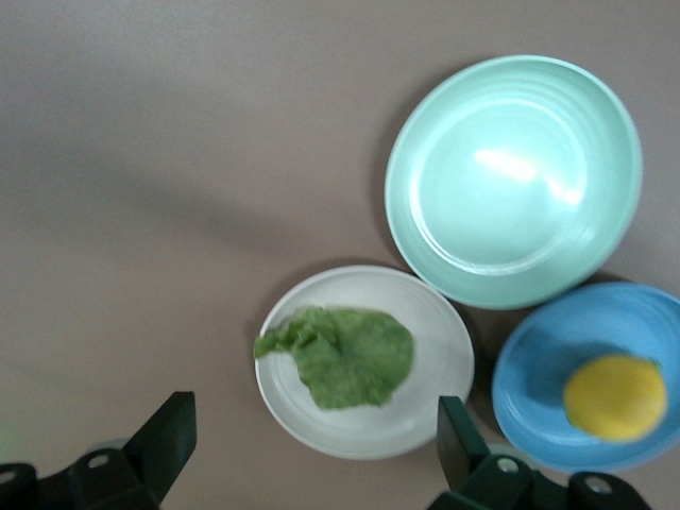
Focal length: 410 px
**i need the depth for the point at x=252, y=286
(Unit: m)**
0.380 m, roughly.

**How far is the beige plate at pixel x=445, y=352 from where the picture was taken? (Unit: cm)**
Estimated at 38.9 cm.

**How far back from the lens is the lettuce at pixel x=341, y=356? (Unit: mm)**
Approximately 385 mm.

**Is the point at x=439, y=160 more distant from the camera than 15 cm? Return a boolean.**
True

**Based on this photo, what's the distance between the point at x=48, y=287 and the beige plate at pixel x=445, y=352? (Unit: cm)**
Looks like 37.9 cm.

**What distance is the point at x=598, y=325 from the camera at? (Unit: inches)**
Roughly 14.8 in.

